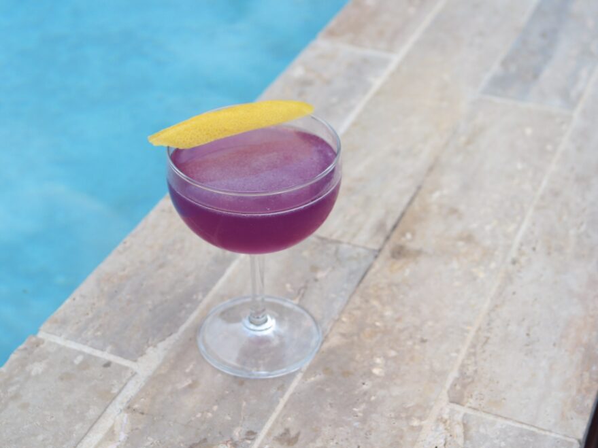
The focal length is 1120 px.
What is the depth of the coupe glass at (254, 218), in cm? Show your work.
Endpoints: (259, 128), (259, 379)
Actual size ~ 15.5 cm
Size in the image = 379 - 128 = 251 px
Distance from the camera = focal length * actual size / size in the image = 1120 * 15.5 / 251 = 69.2 cm
